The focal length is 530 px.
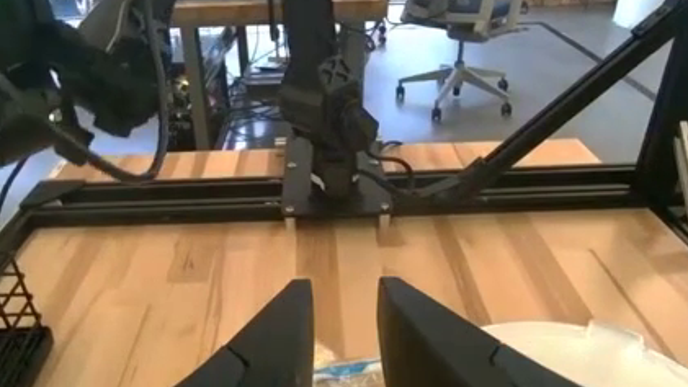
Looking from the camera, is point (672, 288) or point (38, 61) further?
point (672, 288)

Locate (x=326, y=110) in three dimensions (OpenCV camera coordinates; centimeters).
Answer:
(-2.0, -8.5, 54.1)

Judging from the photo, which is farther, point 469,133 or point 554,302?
point 469,133

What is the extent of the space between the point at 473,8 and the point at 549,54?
1.28 m

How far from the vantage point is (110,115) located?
35.3 centimetres

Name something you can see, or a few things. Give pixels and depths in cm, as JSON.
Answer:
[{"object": "grey wheeled office chair", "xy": [458, 18], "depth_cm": 260.9}]

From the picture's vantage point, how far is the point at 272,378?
6.4 centimetres

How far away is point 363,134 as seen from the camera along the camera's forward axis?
1.907 ft

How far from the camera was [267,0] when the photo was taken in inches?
66.83

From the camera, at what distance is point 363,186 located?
0.63 m

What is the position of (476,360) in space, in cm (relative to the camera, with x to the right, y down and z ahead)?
(1.7, 2.2, 7.1)

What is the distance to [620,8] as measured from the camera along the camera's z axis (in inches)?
161.78

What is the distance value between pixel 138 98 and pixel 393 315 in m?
0.32

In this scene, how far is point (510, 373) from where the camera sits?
0.07 m

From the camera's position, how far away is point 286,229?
0.60 m

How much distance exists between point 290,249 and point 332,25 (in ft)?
0.77

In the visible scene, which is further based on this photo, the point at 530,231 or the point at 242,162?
the point at 242,162

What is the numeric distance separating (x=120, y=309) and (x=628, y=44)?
558 mm
